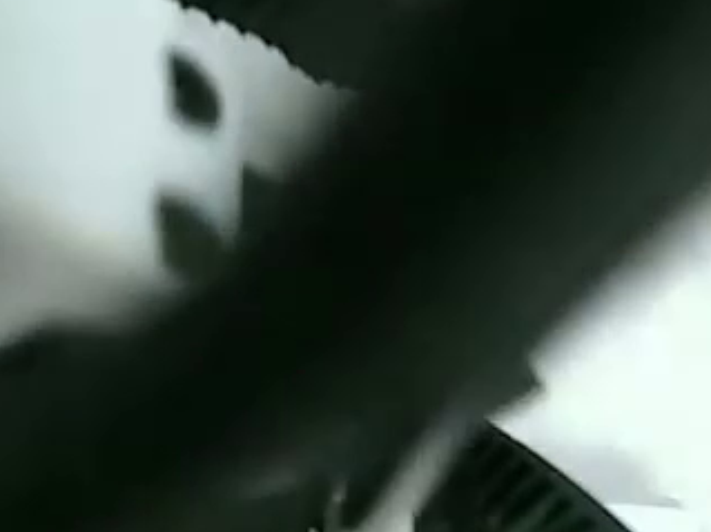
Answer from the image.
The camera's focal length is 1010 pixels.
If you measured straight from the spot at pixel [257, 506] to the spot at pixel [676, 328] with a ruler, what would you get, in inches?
4.3 in or so.
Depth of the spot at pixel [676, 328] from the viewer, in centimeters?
It's about 19.1 cm away.
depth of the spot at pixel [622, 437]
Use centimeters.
Approximately 18.3 cm.
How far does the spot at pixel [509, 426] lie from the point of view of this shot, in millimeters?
Looks like 185 mm.
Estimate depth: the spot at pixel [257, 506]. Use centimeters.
Maybe 10.9 cm.
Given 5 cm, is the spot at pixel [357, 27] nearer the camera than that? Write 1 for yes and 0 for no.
0
